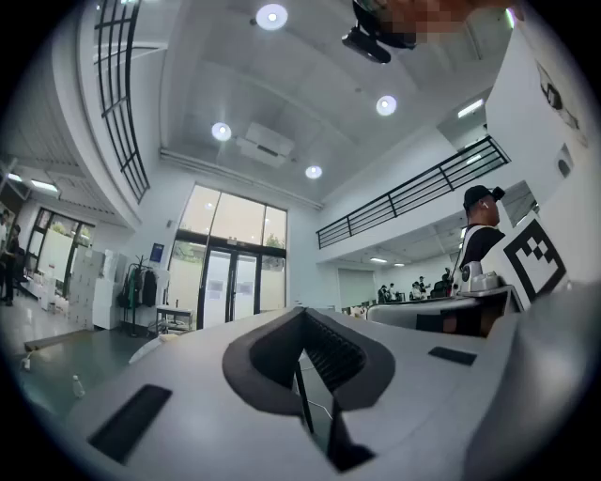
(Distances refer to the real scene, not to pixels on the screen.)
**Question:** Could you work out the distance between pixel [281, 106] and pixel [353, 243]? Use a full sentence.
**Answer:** Pixel [353, 243] lies at a distance from pixel [281, 106] of about 457 cm.

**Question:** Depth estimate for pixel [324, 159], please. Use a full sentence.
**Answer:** Pixel [324, 159] sits 473 cm from the camera.

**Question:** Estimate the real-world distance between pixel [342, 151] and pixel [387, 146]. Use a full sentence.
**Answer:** The real-world distance between pixel [342, 151] and pixel [387, 146] is approximately 160 cm.

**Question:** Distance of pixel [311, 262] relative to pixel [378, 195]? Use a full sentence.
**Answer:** Pixel [378, 195] and pixel [311, 262] sit about 331 cm from each other.

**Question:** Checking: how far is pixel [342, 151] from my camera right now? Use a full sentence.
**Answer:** From where the picture was taken, pixel [342, 151] is about 443 cm away.

